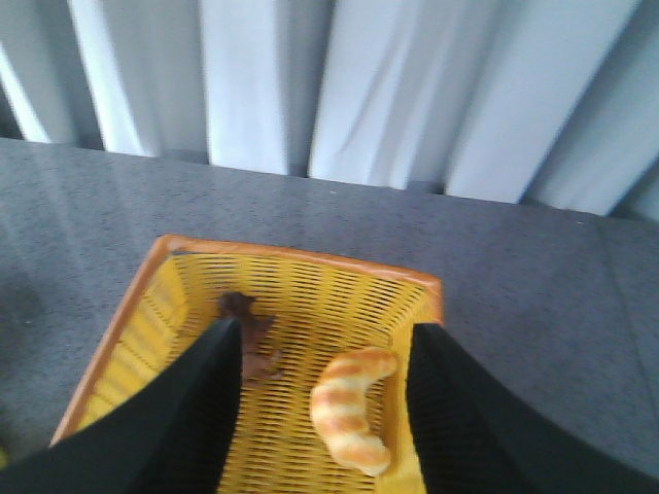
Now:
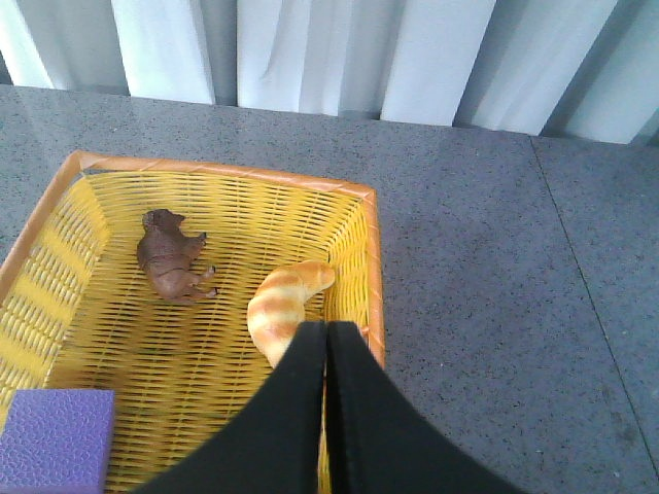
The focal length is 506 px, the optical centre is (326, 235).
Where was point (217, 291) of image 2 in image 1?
[282, 373]
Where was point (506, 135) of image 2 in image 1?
[572, 215]
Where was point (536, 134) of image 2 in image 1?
[603, 214]
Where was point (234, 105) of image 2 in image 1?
[306, 176]
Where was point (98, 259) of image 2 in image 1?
[176, 336]
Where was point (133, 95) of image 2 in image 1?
[213, 164]
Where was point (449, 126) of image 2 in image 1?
[515, 203]
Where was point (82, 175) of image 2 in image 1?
[170, 256]
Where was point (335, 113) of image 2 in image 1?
[402, 186]
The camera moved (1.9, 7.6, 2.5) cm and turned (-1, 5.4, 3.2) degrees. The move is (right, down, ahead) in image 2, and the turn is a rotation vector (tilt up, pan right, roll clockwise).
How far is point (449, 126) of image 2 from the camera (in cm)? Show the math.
In image 1: (515, 203)
Lens distortion: small
Without the rotation = (515, 203) rotated by (1, -5.4, -3.2) degrees = (460, 186)
Shift in y = 186 - 126 = 60 px
Pixels from centre = 186 - 235 = -49 px
Depth = (focal length * move down - pixels from centre * move ahead) / shift = (506 * 7.6 - (-49) * 2.5) / 60 = (3845.6 - (-122.5)) / 60 = 3968.1 / 60 = 66.1 cm
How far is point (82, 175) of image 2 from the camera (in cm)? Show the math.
In image 1: (170, 256)
Lens distortion: small
Without the rotation = (170, 256) rotated by (1, -5.4, -3.2) degrees = (117, 258)
Shift in y = 258 - 175 = 83 px
Pixels from centre = 258 - 235 = 23 px
Depth = (focal length * move down - pixels from centre * move ahead) / shift = (506 * 7.6 - 23 * 2.5) / 83 = (3845.6 - 57.5) / 83 = 3788.1 / 83 = 45.6 cm
